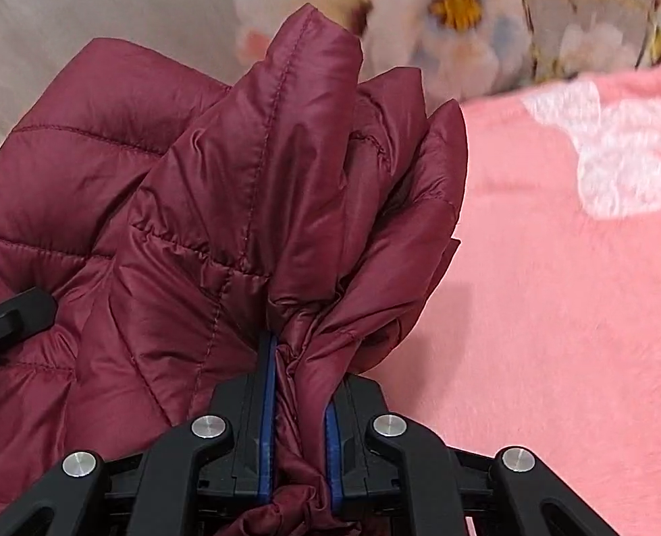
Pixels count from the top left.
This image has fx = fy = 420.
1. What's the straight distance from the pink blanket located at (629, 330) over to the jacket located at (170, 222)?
It comes to 10.3 inches.
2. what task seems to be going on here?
it looks like the gripper is picking up or folding a puffy quilted garment.
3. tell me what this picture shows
a black two-fingered gripper is pinching a bunched-up maroon quilted item above a pink cloth with white lace, with some floral fabric behind it.
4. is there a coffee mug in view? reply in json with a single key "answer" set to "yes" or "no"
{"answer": "no"}
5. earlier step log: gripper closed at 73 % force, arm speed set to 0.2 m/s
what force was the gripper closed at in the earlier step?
it was closed at 73 % force.
